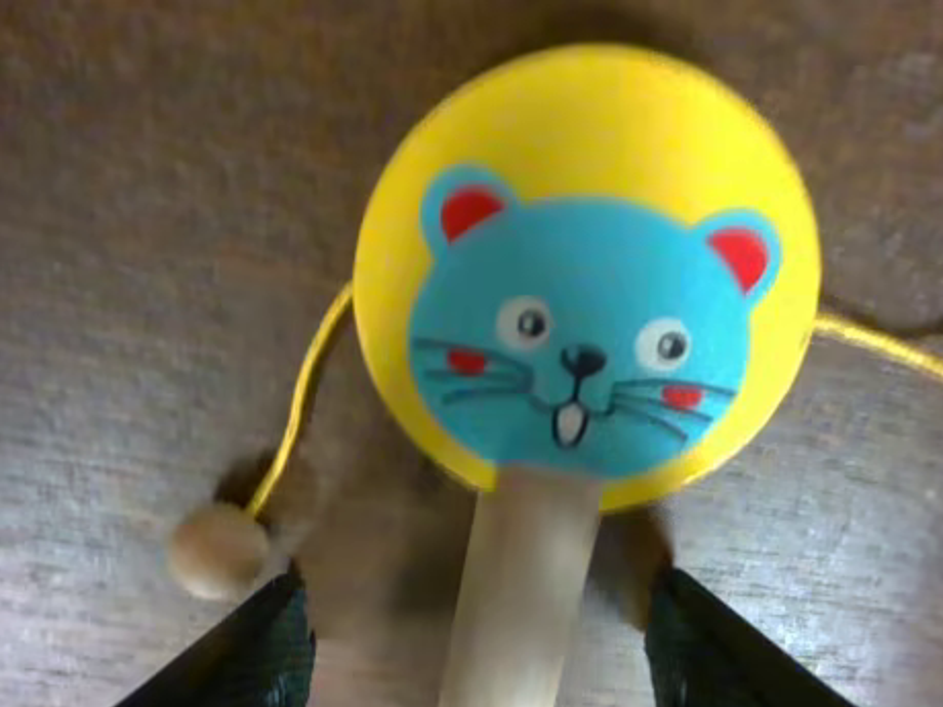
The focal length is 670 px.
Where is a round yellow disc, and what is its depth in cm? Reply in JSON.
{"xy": [591, 253], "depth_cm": 6.9}
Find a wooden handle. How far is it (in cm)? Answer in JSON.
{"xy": [536, 519], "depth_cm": 7.7}
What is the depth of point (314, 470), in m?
0.091
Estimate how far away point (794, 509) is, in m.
0.092
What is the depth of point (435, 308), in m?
0.072
